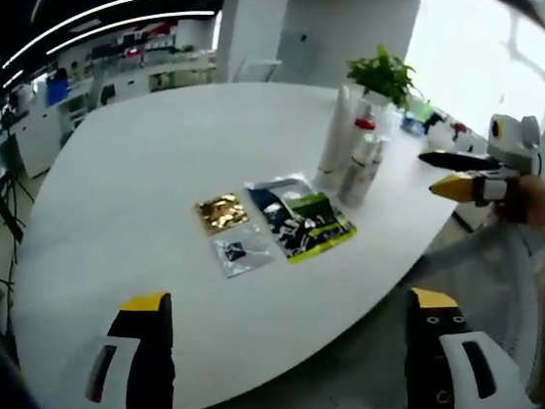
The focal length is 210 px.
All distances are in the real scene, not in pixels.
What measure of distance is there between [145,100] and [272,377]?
1028 millimetres

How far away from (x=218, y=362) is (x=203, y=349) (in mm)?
19

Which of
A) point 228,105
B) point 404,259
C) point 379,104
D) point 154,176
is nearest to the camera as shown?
point 404,259

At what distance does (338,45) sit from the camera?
6.847 ft

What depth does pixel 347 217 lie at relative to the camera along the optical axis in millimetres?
316

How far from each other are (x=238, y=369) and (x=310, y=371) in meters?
0.069

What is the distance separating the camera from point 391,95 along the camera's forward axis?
29.65 inches

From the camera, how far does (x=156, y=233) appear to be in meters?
0.250

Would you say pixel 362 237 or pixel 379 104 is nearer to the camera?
pixel 362 237

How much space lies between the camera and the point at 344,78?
2.292m

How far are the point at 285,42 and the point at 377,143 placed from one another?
3461 millimetres

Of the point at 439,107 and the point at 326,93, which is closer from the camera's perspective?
the point at 326,93

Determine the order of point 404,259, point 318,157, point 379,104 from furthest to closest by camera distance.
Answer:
point 379,104, point 318,157, point 404,259

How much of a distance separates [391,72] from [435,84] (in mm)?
1492

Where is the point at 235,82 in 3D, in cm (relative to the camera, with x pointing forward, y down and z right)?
(105.6, -70.9, -22.3)

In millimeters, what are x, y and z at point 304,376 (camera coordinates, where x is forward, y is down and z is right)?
(148, 165, 28)

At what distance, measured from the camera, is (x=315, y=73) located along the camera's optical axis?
8.425 feet

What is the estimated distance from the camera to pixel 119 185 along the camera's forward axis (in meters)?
0.307

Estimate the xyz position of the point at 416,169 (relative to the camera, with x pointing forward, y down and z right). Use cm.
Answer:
(51.3, -10.8, 43.1)

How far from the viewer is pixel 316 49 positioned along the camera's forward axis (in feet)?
7.687

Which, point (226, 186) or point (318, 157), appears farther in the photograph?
point (318, 157)

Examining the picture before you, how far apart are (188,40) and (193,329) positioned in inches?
214.27

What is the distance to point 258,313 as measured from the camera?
0.195 metres
